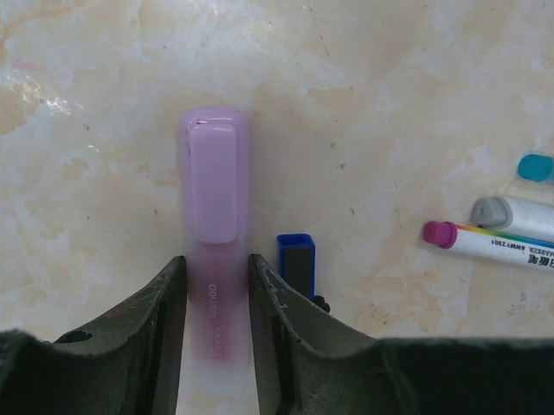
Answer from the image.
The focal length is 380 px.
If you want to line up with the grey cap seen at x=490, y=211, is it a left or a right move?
Right.

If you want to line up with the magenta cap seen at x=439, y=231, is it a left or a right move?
Right.

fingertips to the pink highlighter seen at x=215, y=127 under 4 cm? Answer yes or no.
No.

